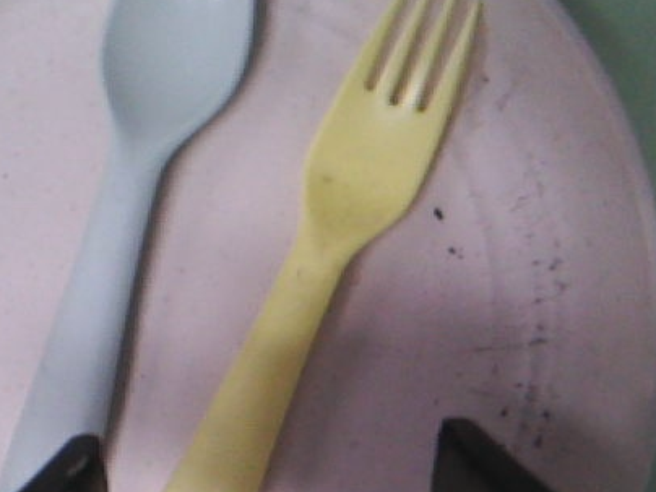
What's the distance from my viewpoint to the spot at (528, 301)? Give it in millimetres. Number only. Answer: 169
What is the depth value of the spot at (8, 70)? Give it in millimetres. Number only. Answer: 178
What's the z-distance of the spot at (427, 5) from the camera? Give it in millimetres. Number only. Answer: 170
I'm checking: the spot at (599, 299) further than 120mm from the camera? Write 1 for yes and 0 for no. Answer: 1
